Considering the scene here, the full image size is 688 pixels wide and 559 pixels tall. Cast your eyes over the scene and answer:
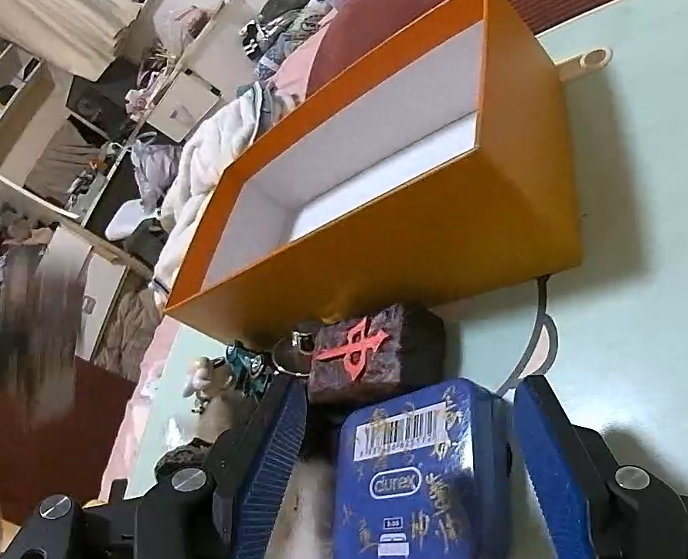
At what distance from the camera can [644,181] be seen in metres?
0.152

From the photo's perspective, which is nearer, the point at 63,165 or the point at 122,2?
the point at 122,2

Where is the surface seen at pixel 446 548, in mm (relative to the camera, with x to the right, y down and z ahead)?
(28, 81, 123)

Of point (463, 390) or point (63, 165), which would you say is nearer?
point (463, 390)

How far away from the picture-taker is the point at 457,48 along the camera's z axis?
226 millimetres

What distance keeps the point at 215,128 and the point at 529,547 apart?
3.659 ft

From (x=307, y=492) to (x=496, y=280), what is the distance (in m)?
0.113

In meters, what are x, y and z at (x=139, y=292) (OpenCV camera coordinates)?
(-1.022, 0.069, 2.220)

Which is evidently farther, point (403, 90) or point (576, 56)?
point (403, 90)

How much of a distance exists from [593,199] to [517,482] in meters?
0.112

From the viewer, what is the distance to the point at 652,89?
165 millimetres

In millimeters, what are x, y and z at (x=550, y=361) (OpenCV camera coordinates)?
(71, 29, 152)

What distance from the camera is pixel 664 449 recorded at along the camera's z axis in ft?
0.350

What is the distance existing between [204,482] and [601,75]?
0.769 feet

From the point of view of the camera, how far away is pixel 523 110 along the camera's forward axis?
0.159 metres

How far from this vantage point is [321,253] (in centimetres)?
18.6

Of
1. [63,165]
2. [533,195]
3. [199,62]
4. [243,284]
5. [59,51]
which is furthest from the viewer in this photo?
[63,165]

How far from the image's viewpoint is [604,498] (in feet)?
0.215

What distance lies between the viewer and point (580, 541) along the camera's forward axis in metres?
0.063

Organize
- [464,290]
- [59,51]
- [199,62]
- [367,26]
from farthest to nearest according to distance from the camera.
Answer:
[59,51], [199,62], [367,26], [464,290]

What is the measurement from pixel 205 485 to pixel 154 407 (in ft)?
1.365

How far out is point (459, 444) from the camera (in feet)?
0.459

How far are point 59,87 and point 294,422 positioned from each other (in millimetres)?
3084
